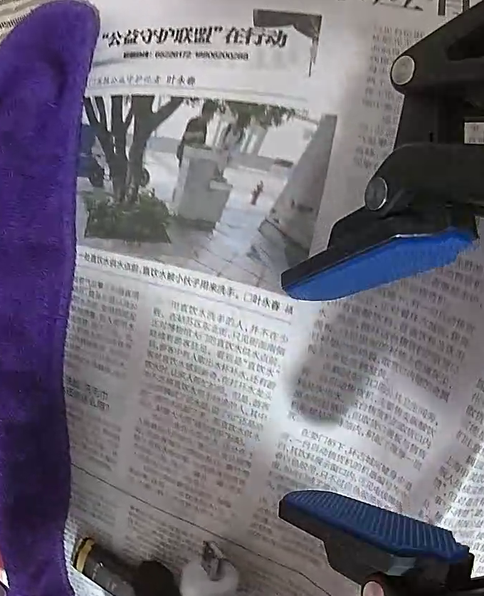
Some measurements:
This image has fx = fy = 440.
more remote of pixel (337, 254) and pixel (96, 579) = pixel (96, 579)
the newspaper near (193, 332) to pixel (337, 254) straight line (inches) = 2.7
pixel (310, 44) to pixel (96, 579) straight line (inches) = 9.2
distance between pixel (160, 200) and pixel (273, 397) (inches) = 3.0
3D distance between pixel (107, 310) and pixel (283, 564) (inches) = 4.7
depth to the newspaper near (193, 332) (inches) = 5.9
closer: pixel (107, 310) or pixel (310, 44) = pixel (310, 44)
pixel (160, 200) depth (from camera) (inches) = 5.8
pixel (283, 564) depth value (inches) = 5.7
